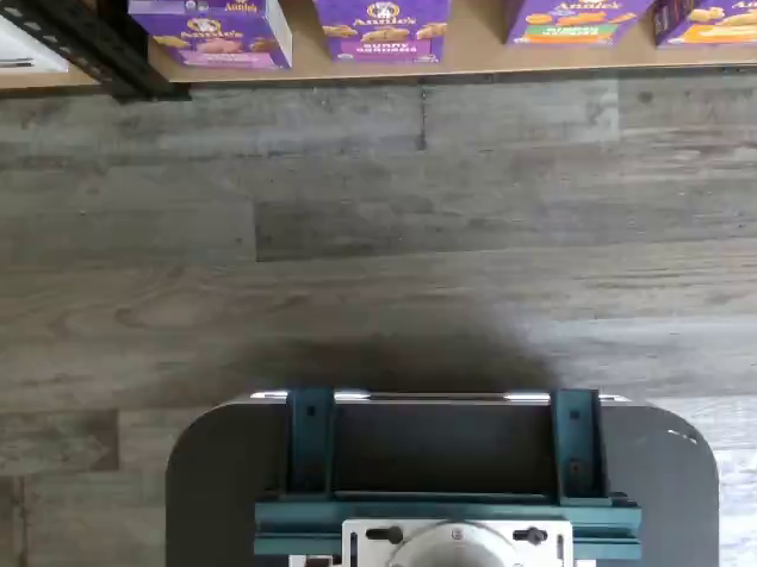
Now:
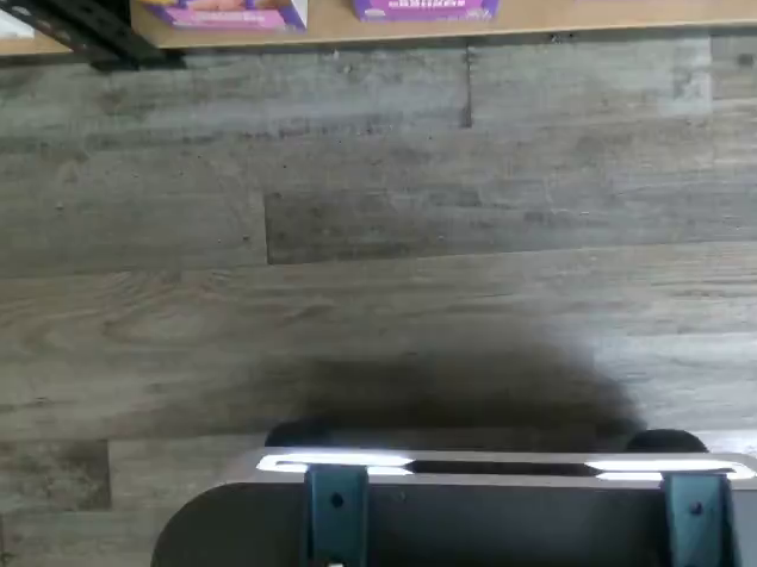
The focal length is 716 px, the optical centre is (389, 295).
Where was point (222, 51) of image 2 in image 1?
[221, 87]
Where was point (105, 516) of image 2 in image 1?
[113, 476]
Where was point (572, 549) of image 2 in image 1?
[488, 451]
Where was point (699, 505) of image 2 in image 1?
[576, 412]
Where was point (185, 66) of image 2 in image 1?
[191, 98]
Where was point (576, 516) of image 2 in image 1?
[490, 426]
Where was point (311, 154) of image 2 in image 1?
[294, 170]
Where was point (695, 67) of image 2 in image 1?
[605, 102]
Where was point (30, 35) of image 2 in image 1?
[66, 70]
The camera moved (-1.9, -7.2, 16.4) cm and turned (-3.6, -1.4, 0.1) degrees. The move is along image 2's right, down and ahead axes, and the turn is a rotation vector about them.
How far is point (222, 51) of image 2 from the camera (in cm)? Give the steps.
Same point in image 1: (221, 87)
Lens distortion: small
Without the rotation = (221, 87) rotated by (3.6, 1.4, -0.1) degrees = (236, 39)
Disparity in x = 236 − 222 = 14 px
Pixels from centre = 236 − 389 = -153 px
Depth = (focal length × move right − pixels from centre × move ahead) ÷ disparity = (716 × (-1.9) − (-153) × 16.4) ÷ 14 = (-1360.4 − (-2509.2)) ÷ 14 = 1148.8 ÷ 14 = 82.1 cm
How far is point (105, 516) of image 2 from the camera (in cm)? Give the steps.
Same point in image 1: (113, 476)
Lens distortion: small
Without the rotation = (113, 476) rotated by (3.6, 1.4, -0.1) degrees = (137, 428)
Disparity in y = 428 − 516 = -88 px
Pixels from centre = 428 − 295 = 133 px
Depth = (focal length × move down − pixels from centre × move ahead) ÷ disparity = (716 × (-7.2) − 133 × 16.4) ÷ (-88) = (-5155.2 − 2181.2) ÷ (-88) = -7336.4 ÷ (-88) = 83.4 cm
